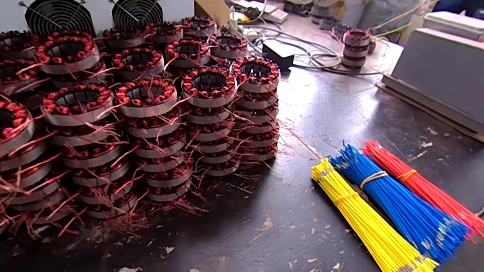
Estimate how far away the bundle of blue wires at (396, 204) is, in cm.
49.3
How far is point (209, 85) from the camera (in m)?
0.423
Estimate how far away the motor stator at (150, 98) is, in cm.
41.1
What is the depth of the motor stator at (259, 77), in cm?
47.7
